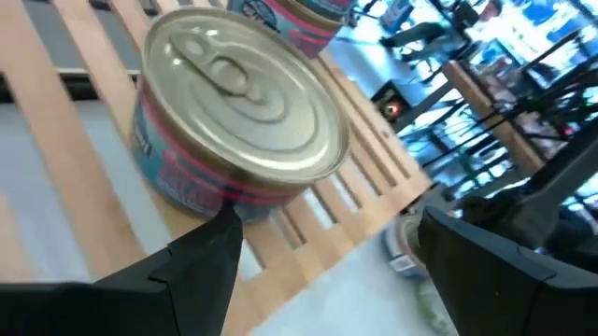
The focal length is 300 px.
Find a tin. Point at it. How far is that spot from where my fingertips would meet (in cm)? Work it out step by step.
Where the fingertips would meet: pixel (329, 223), depth ≈ 11.0 cm
Tin: pixel (241, 126), depth ≈ 10.6 cm
Ahead = object depth − fingertip depth = 10.6 − 11.0 = -0.4 cm
Right of the fingertips ≈ -3.1 cm
Down from the fingertips ≈ -3.5 cm
Straight-line distance = √(ahead² + right² + down²) = √((-0.4)² + (-3.1)² + (-3.5)²) = 4.7 cm
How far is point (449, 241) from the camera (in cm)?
8.5
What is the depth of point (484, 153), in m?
2.365
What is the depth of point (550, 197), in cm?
41.0
